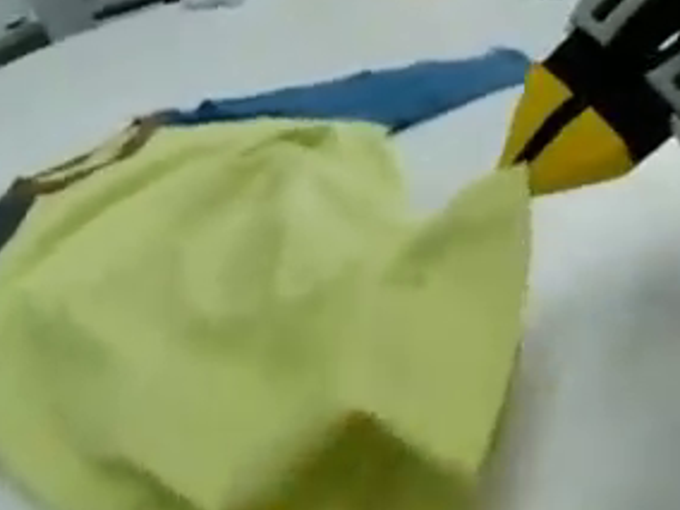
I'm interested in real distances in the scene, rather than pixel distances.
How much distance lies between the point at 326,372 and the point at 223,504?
54mm

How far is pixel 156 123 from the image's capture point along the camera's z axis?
411 millimetres

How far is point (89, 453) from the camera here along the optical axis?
16.8 cm

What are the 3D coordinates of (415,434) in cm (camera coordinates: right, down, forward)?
(2.2, 5.3, 14.3)

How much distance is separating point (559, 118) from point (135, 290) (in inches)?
8.01

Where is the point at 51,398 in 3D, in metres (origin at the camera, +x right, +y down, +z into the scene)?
(-0.126, 0.057, 0.188)

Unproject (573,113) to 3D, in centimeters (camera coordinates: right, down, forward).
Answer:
(8.7, -5.6, 17.4)

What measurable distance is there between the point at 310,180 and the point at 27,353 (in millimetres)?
160

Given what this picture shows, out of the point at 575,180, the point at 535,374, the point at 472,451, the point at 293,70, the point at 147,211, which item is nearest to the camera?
the point at 472,451

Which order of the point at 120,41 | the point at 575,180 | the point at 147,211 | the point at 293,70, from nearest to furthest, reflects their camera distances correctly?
1. the point at 575,180
2. the point at 147,211
3. the point at 293,70
4. the point at 120,41

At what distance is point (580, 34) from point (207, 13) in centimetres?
86.9

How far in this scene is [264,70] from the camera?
1.734 ft

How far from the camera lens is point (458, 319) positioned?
0.169 meters

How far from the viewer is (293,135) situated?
1.092ft

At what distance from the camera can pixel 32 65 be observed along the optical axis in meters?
0.740

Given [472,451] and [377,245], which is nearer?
[472,451]

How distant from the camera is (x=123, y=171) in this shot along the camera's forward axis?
336mm

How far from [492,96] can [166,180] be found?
0.301 meters

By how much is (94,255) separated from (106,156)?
0.140 meters

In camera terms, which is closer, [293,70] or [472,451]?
[472,451]

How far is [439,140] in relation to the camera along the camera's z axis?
371 mm

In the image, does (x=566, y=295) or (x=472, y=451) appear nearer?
(x=472, y=451)

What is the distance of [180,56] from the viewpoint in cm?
61.5
